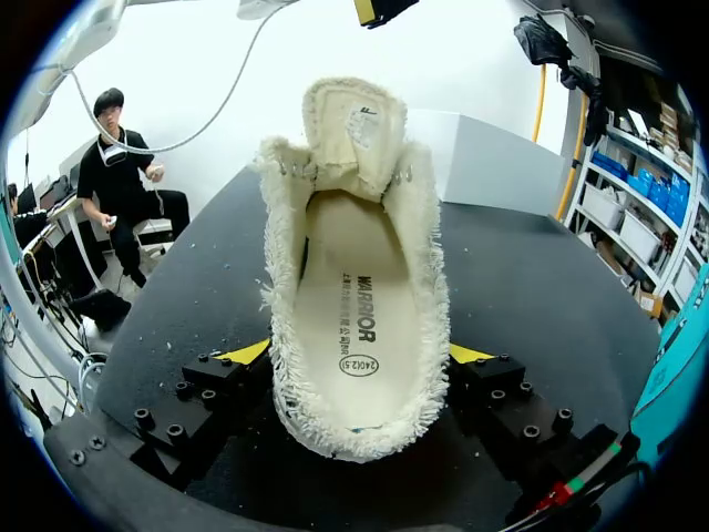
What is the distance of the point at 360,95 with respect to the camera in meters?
0.111

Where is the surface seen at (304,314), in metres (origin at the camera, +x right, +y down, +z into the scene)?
(-0.027, 0.026, 0.117)

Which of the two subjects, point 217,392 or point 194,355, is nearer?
point 217,392

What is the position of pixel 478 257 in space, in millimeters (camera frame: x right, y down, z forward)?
(126, -6, 219)

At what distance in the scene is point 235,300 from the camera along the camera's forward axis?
0.147 m

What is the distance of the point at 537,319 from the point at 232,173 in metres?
1.682

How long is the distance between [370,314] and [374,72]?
147.3cm

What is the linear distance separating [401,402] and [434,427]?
1.40 inches

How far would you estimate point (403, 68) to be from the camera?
40.09 inches

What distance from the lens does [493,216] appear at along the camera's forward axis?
12.43 inches

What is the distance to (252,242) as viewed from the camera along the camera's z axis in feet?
0.685

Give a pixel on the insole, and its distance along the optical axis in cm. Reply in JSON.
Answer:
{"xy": [355, 321], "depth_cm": 11.5}

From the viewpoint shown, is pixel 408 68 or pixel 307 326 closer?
pixel 307 326

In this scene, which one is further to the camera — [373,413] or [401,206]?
[401,206]

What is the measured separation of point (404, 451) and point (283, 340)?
77 mm

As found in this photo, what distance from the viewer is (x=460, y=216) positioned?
0.298 metres

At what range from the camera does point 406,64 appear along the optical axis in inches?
39.47

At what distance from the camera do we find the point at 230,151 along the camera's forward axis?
1.237m

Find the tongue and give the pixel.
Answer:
(353, 126)
